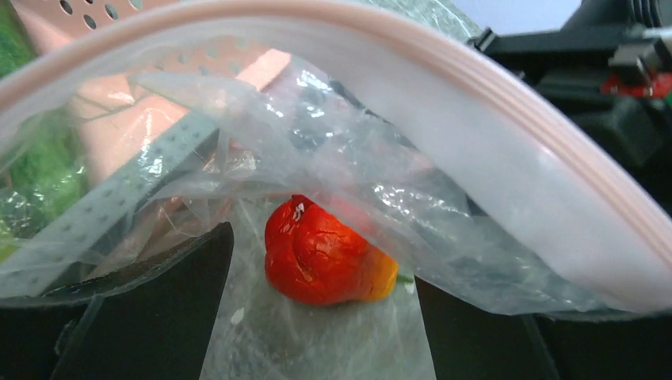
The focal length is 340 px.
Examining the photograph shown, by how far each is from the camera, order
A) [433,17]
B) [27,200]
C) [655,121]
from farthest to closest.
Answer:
[433,17]
[27,200]
[655,121]

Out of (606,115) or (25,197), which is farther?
(25,197)

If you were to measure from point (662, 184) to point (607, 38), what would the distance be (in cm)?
5.4

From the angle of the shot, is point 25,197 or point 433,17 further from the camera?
point 433,17

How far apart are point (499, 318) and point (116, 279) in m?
0.088

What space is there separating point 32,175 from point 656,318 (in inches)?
8.12

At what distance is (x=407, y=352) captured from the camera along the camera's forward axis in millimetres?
192

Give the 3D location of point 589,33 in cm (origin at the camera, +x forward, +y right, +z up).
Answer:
(12.0, 9.0, 5.6)

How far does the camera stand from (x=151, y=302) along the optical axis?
8.3 cm

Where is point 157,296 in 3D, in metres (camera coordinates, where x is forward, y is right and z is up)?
(0.086, -0.045, -0.026)

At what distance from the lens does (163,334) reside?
0.294 ft

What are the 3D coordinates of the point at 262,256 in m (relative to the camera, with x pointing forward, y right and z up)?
(0.187, -0.040, -0.035)

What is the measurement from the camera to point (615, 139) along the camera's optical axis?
104mm

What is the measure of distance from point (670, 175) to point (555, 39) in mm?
63

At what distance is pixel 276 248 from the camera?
16.4 cm

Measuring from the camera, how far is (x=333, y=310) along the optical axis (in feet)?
0.614

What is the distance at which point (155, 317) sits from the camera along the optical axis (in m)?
0.086

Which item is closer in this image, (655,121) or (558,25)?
(655,121)

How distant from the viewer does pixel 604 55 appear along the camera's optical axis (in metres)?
0.111

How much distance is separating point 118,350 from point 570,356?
0.084 m

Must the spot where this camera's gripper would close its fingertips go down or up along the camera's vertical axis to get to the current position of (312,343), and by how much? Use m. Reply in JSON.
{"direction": "down", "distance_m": 0.060}

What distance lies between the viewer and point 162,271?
0.291 ft

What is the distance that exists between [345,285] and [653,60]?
0.135 meters

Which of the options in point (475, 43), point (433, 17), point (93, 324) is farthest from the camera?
point (433, 17)

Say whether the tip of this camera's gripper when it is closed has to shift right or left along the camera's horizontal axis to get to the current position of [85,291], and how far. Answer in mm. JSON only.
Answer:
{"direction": "left", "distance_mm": 49}

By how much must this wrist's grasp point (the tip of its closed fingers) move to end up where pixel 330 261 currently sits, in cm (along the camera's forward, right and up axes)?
(0.5, 0.4, -1.4)

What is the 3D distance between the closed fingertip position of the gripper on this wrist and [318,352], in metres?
0.068
